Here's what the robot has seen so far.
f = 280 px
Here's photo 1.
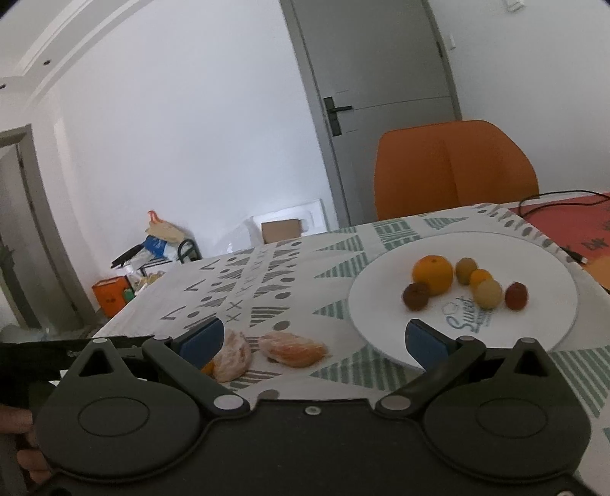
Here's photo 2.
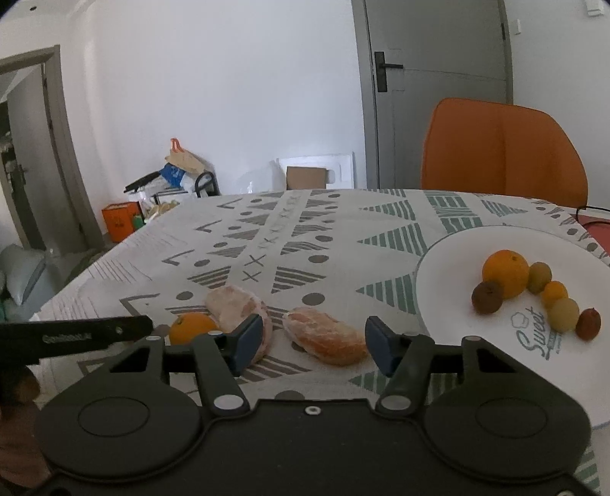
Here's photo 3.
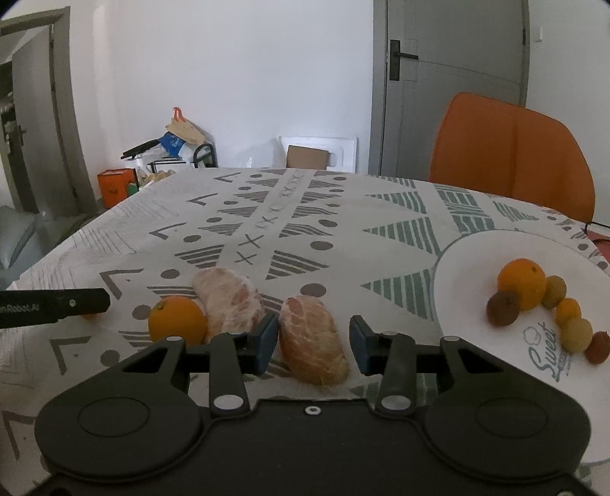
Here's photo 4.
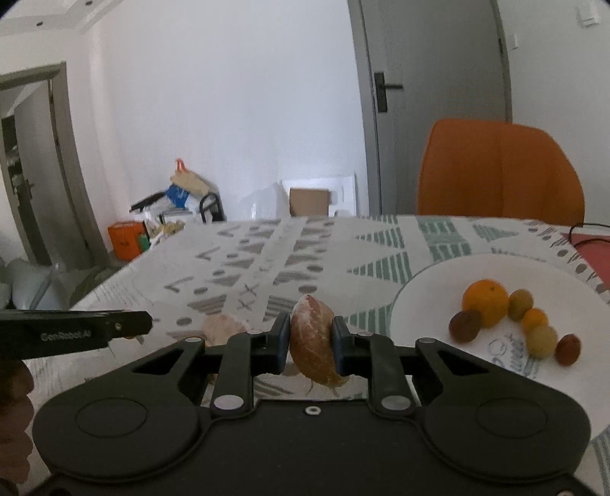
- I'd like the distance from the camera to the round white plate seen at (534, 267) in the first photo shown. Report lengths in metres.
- Approx. 0.21 meters.
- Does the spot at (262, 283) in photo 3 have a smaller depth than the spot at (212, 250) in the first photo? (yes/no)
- Yes.
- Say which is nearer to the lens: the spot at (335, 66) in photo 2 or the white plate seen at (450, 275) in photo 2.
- The white plate seen at (450, 275) in photo 2.
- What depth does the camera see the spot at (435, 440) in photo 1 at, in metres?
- Approx. 0.04 meters.
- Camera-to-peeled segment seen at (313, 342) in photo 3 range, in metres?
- Approx. 0.15 meters.
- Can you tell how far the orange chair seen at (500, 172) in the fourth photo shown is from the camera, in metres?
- Approx. 0.59 meters.
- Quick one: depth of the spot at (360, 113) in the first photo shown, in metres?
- Approx. 1.52 meters.
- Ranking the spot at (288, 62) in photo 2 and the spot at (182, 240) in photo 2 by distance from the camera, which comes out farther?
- The spot at (288, 62) in photo 2.
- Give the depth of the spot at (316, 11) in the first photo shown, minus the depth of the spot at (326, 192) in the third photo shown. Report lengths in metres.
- 0.92 meters.
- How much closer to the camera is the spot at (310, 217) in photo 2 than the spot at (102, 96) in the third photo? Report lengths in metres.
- 1.38 meters.
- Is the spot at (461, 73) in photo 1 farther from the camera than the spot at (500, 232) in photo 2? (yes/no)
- Yes.
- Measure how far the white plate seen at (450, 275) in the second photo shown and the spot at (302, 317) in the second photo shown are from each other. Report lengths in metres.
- Approx. 0.12 meters.
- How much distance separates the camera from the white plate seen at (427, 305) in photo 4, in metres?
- Approx. 0.21 meters.
